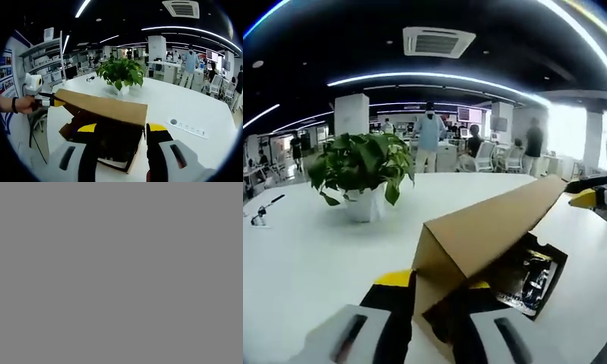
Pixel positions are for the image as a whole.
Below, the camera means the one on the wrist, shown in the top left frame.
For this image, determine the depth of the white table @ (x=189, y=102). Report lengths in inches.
Maybe 18.3in.
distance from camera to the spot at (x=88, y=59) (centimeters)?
About 574.6cm from the camera.
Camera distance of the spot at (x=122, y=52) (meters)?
Estimated at 5.754m.
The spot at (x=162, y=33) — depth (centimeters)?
359.0cm or so.
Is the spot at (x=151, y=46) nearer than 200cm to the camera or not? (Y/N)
N.
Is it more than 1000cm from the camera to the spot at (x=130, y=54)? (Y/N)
N.
